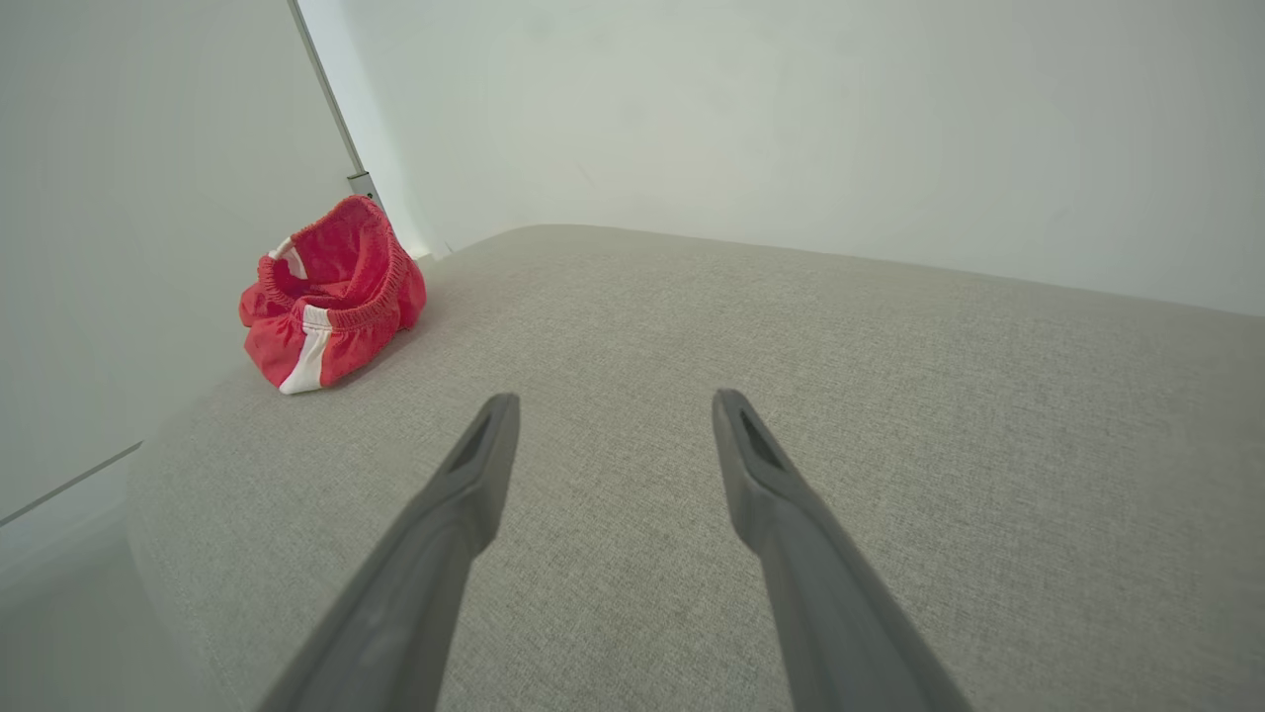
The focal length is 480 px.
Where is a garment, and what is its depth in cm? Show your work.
Position in the image: (336, 295)
Opposite edges: (250, 354), (402, 248)
Apparent size = sqrt((402 - 250)^2 + (354 - 248)^2) = 185 px
Actual size ≈ 13.6 cm
Depth = focal length * actual size / apparent size = 480 * 13.6 / 185 = 35.3 cm
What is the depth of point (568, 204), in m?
0.79
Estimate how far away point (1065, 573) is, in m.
0.16
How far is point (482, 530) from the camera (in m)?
0.09
